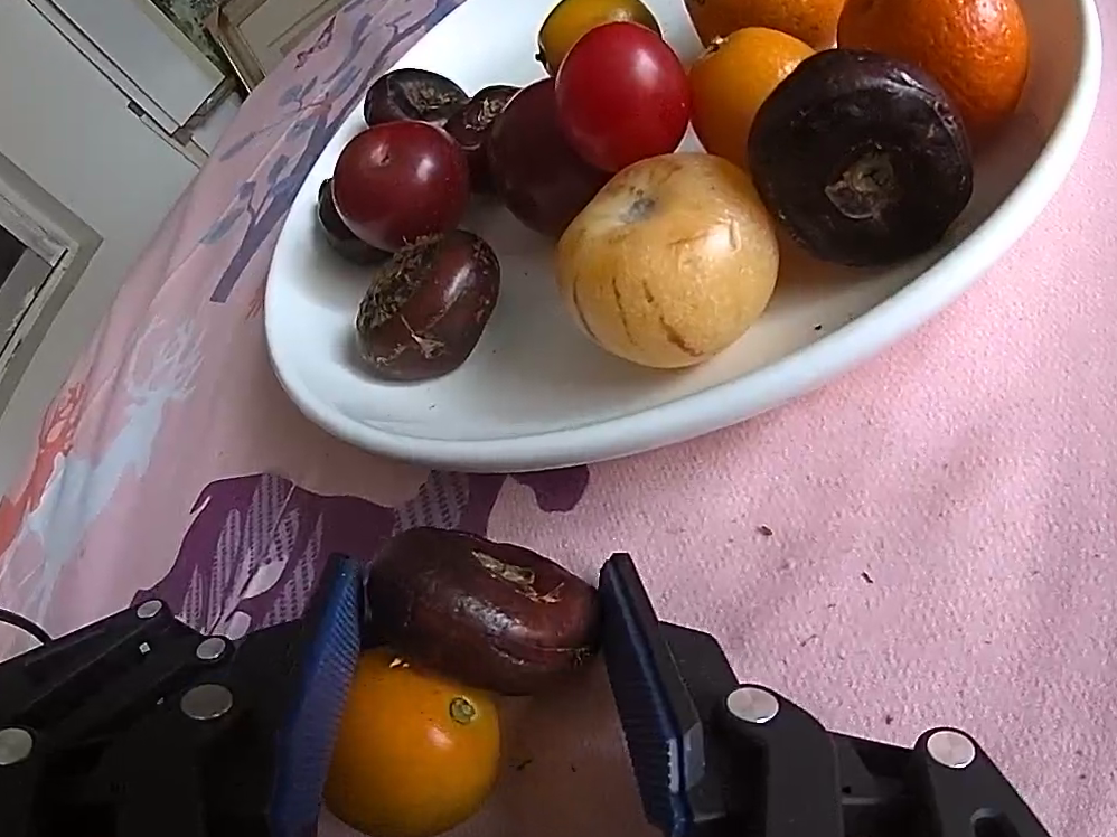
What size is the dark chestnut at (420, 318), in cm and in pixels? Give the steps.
Physical size ≈ 4.1 cm
Endpoints: (388, 377), (469, 232)
Apparent size = √((469 − 388)² + (377 − 232)²) = 166 px
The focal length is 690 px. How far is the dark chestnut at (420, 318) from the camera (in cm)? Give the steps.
Distance from the camera = focal length × physical size ÷ apparent size = 690 × 4.1 ÷ 166 = 17.0 cm
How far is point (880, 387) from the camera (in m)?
0.114
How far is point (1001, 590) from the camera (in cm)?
8.2
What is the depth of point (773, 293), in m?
0.127
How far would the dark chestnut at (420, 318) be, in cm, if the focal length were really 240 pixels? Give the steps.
Distance from the camera = focal length × physical size ÷ apparent size = 240 × 4.1 ÷ 166 = 5.9 cm
